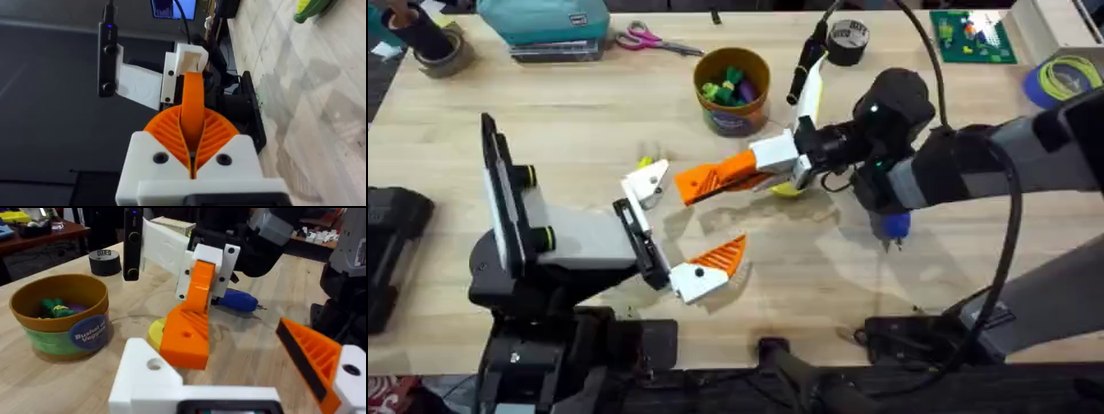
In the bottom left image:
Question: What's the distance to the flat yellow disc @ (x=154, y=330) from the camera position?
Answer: roughly 40.0 cm

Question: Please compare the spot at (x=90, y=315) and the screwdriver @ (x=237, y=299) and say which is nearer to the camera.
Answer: the spot at (x=90, y=315)

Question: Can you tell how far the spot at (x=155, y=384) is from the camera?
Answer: roughly 11.2 cm

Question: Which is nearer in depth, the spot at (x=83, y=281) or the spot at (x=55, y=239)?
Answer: the spot at (x=83, y=281)

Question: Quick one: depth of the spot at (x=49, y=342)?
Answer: roughly 29.8 cm

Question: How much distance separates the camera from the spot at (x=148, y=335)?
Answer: roughly 40.8 cm

